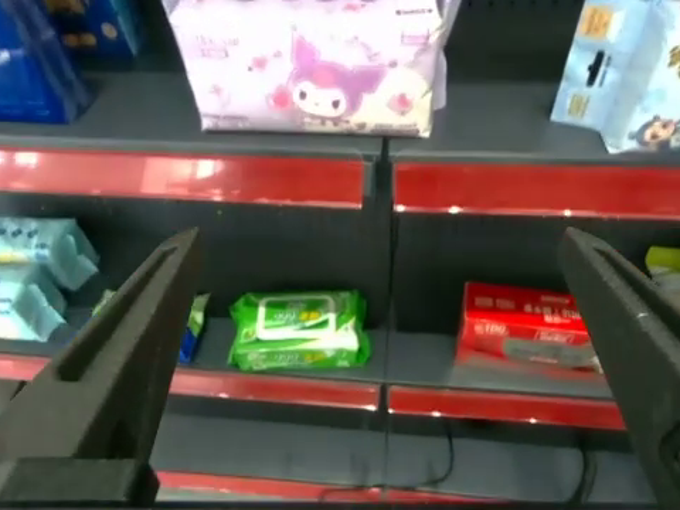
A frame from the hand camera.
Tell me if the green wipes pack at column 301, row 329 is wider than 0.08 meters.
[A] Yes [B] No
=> A
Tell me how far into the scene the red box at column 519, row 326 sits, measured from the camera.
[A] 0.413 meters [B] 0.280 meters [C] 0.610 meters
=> C
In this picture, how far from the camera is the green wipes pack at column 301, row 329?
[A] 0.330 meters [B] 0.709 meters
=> B
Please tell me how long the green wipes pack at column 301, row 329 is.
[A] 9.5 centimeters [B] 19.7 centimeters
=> B
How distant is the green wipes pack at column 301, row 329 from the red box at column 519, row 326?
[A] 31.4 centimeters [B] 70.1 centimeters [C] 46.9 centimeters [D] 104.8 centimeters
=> A
